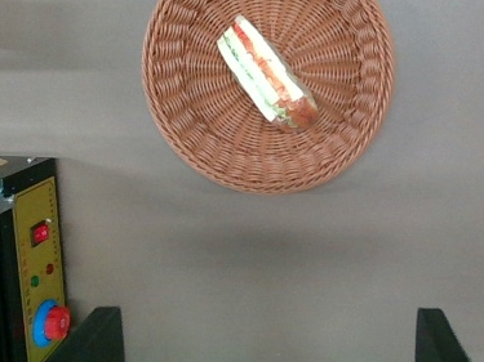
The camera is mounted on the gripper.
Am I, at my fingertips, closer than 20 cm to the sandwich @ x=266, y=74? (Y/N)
N
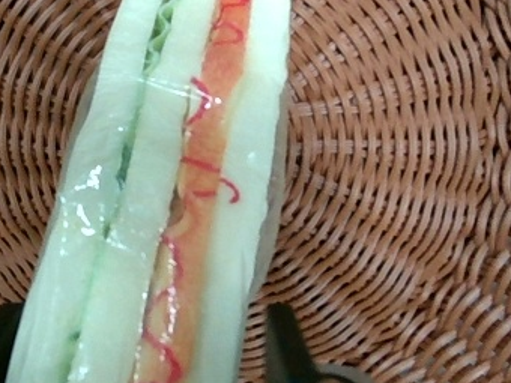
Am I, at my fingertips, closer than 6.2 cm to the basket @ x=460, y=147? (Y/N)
N
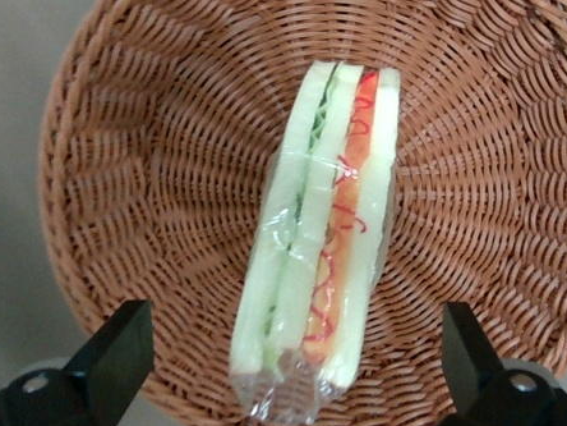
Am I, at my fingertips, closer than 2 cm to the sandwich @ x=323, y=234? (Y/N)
N
